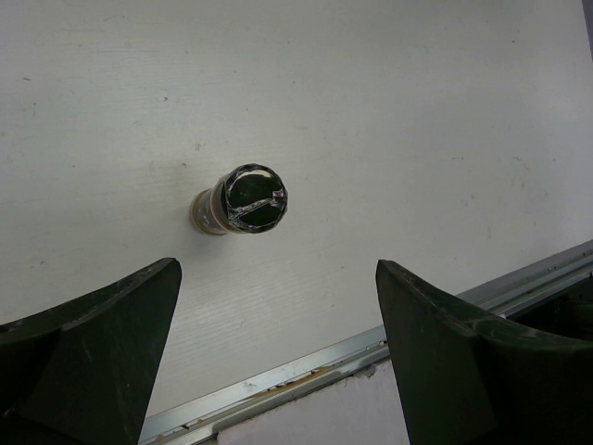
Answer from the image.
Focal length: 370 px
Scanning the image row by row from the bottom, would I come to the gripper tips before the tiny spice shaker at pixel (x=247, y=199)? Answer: Yes
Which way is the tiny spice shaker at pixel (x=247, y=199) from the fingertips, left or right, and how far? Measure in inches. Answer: Left by 0.8 inches
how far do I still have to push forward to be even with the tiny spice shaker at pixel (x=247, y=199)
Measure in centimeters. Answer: 6.3 centimeters
